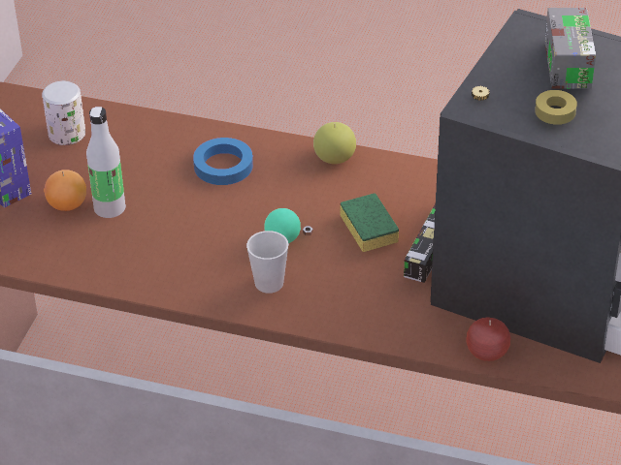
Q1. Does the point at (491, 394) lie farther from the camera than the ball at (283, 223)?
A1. Yes.

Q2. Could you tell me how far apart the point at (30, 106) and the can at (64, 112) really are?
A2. About 0.6 feet.

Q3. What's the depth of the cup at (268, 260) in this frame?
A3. About 9.5 feet.

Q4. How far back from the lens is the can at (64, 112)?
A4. About 10.6 feet.

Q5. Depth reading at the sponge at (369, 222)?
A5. About 10.0 feet.

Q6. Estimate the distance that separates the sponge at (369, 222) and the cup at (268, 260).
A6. About 0.8 feet.

